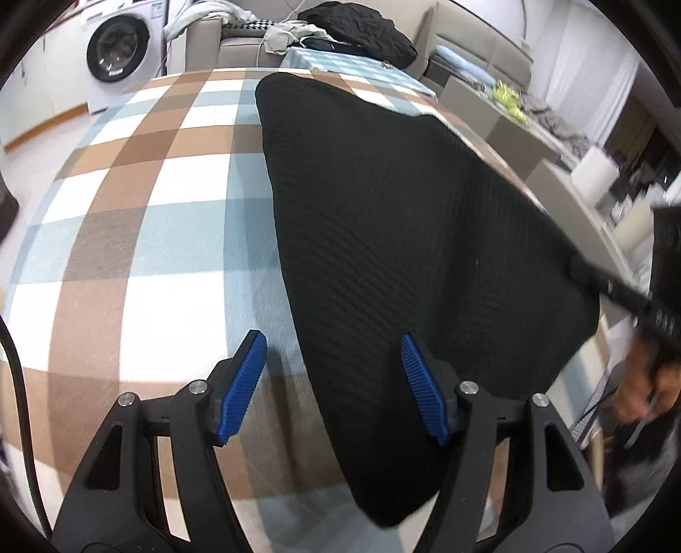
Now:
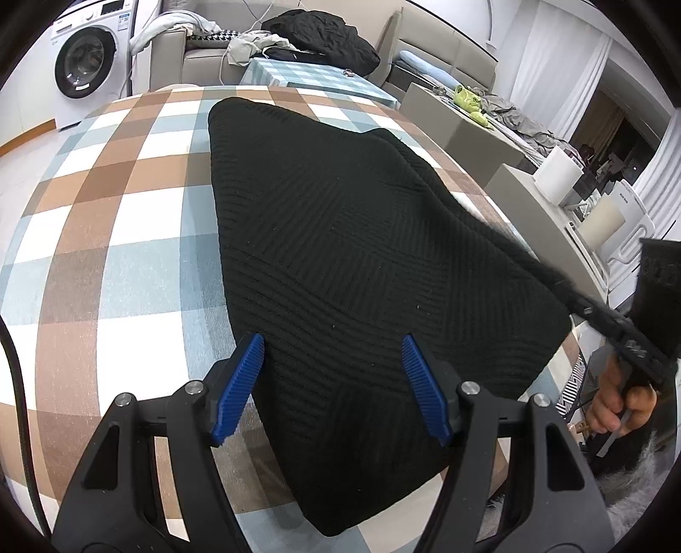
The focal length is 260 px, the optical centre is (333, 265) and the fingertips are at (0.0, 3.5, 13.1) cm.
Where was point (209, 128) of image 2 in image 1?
[256, 101]
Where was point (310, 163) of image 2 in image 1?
[364, 136]
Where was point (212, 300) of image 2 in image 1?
[259, 262]
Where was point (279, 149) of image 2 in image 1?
[332, 121]
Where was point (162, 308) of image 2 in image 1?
[203, 268]
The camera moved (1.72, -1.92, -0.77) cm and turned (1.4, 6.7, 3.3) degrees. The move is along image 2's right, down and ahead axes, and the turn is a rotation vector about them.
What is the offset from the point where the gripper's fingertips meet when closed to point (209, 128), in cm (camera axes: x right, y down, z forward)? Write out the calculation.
In image 1: (256, 101)
Lens distortion: too large to triangulate
Depth ≈ 23.8 cm
Right of the camera ≈ -13.9 cm
Down from the camera ≈ -15.3 cm
From the fingertips = (right, down, depth) - fingertips = (-13.9, -15.3, 23.8) - (0.0, 3.5, 13.1) = (-13.9, -18.8, 10.7) cm
Would closing now pinch that exact spot? no
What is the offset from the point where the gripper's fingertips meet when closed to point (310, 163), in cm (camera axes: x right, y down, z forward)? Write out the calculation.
In image 1: (364, 136)
Lens distortion: too large to triangulate
Depth ≈ 24.3 cm
Right of the camera ≈ -2.3 cm
Down from the camera ≈ -10.1 cm
From the fingertips = (right, down, depth) - fingertips = (-2.3, -10.1, 24.3) - (0.0, 3.5, 13.1) = (-2.3, -13.6, 11.2) cm
Would closing now pinch that exact spot? no
